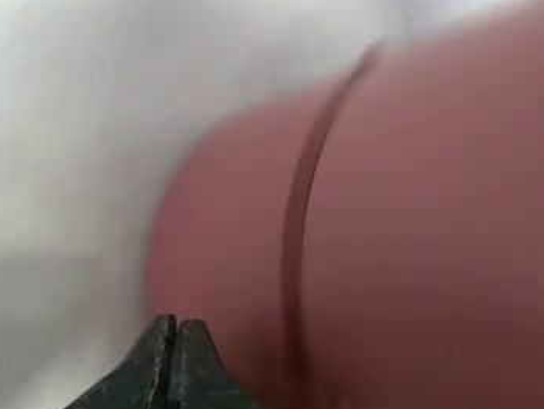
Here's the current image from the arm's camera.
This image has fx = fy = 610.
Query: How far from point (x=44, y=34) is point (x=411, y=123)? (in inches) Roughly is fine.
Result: 4
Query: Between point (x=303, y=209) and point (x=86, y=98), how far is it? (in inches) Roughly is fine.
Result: 3
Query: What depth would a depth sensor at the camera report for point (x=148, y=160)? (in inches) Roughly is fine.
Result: 8
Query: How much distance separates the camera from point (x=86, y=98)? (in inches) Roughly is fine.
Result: 7
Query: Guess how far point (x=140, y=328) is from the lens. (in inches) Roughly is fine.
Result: 7
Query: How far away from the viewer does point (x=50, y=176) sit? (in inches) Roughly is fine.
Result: 7
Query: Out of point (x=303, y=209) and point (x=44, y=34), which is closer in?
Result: point (x=303, y=209)
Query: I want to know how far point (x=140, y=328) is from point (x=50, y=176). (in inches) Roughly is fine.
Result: 2
